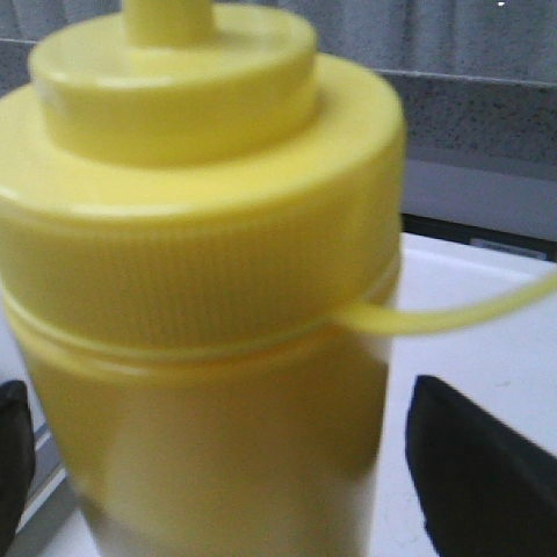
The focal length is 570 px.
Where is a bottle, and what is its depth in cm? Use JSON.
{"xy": [185, 190], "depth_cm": 6.2}
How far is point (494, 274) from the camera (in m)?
0.308
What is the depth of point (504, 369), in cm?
25.2
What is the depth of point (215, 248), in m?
0.061
